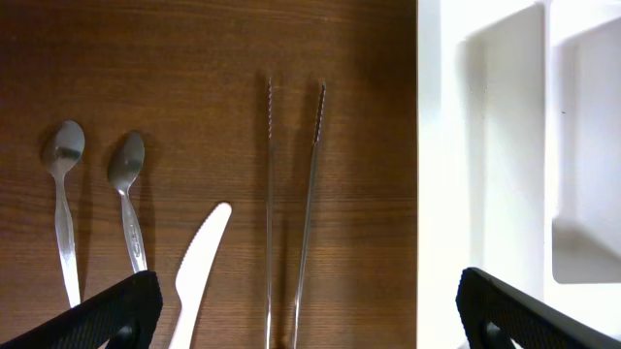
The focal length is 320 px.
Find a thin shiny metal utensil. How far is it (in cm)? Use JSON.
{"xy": [322, 96], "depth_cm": 24.8}
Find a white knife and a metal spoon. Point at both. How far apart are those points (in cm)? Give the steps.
White knife: pixel (195, 268), depth ≈ 23.8 cm
Metal spoon: pixel (63, 149), depth ≈ 23.0 cm
Difference in the image plane ≈ 13.0 cm
Depth difference = 23.8 - 23.0 = 0.8 cm
Distance = √(difference in the image plane² + depth difference²) = √(13.0² + 0.8²) = 13.0 cm
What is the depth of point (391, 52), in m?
0.254
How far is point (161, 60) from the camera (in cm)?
23.8
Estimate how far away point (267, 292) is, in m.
0.243
